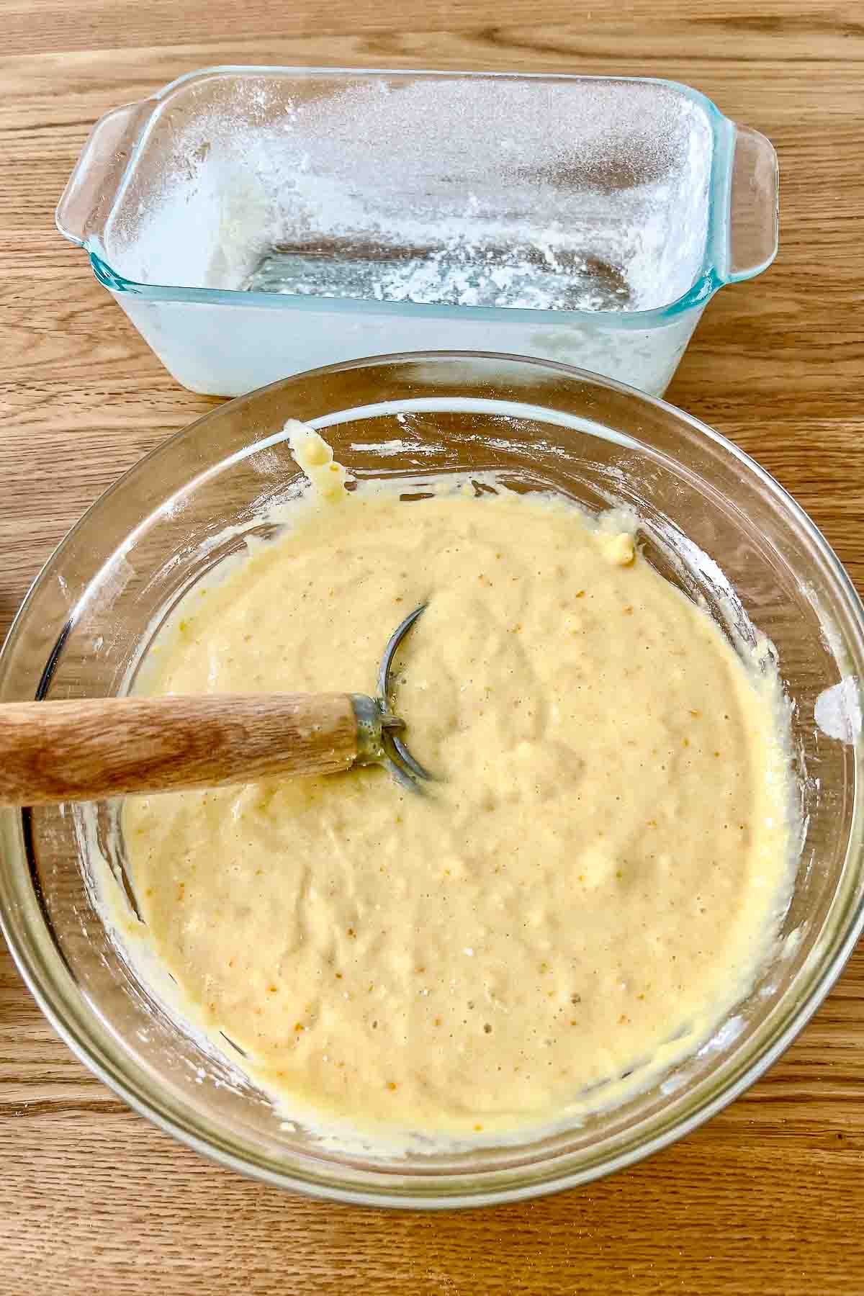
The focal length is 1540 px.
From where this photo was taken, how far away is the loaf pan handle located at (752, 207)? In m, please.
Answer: 0.543 meters from the camera.
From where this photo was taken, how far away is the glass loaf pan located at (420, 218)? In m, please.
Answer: 0.634 meters from the camera.
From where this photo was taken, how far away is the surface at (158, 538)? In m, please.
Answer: 0.551 meters from the camera.
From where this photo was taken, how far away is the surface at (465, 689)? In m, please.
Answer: 0.538 meters from the camera.
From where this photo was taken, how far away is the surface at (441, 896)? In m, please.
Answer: 0.508 meters from the camera.
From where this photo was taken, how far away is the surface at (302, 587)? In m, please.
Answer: 0.565 meters from the camera.
